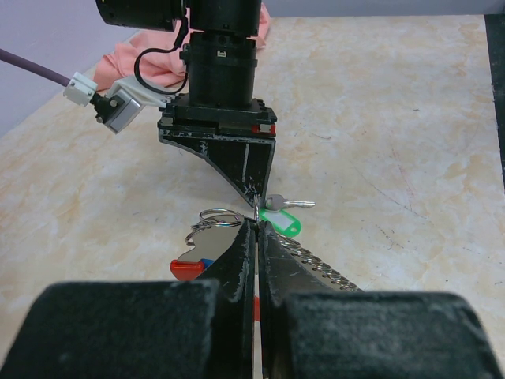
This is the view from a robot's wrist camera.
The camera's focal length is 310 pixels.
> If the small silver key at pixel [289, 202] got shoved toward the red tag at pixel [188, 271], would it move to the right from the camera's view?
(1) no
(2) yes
1
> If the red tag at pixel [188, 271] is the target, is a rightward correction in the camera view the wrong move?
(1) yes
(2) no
1
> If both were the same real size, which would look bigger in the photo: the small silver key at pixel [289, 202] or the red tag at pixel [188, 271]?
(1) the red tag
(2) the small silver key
1
